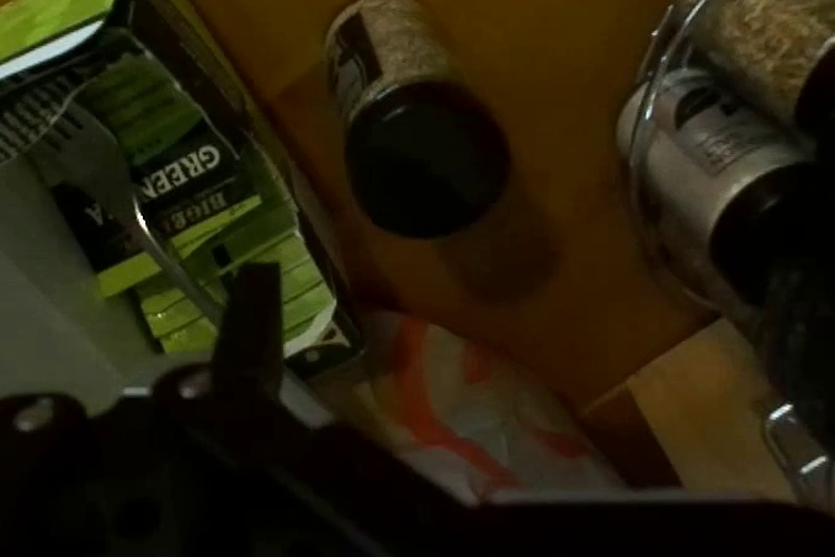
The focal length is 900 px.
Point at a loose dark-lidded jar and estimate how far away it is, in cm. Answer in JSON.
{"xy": [402, 49], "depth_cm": 25.6}
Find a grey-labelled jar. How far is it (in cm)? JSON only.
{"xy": [702, 143], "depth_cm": 27.9}
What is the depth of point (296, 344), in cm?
28.2
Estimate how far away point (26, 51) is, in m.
0.218
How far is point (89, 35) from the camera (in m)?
0.211
